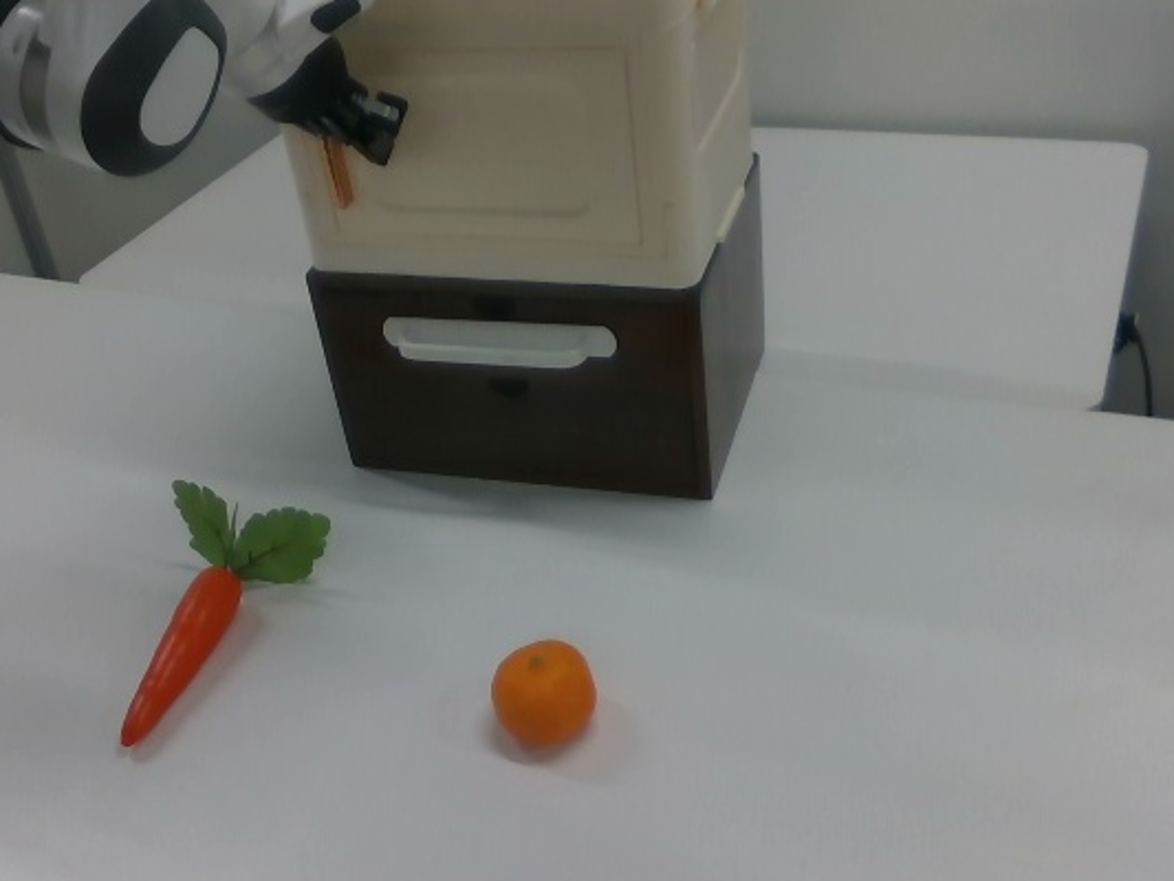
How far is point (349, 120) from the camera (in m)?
0.968
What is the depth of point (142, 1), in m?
0.749
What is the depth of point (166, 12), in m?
0.756
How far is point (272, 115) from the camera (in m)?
0.926
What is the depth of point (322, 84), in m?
0.910
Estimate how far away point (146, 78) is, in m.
0.751
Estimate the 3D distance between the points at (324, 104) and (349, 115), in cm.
3.5
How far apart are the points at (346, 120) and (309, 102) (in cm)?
5.7
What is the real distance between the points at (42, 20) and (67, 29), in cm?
2.9
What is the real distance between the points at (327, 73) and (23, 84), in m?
0.215
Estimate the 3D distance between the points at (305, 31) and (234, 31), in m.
0.052
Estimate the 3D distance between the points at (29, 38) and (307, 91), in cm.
19.6
